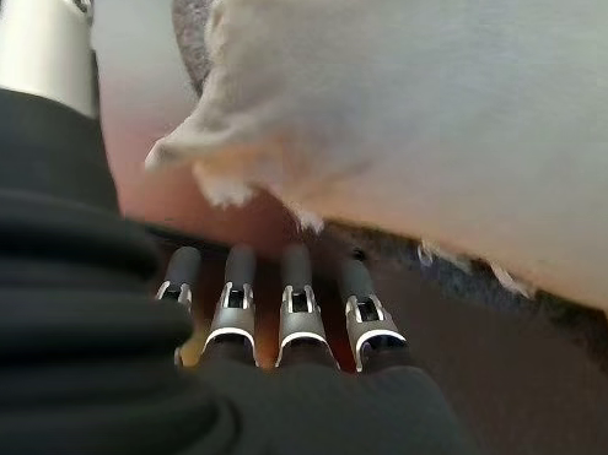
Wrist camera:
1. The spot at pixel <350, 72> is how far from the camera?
Roughly 0.154m.
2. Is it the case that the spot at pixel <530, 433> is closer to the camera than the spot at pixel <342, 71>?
No
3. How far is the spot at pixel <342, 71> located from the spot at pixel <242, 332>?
I get 0.108m.
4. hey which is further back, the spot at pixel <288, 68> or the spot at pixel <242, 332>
Farther: the spot at pixel <288, 68>
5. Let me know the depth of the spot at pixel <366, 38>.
Close to 0.148m.
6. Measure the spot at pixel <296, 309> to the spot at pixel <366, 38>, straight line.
Best guess: 0.107m.
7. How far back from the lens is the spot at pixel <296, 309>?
0.141m, roughly.
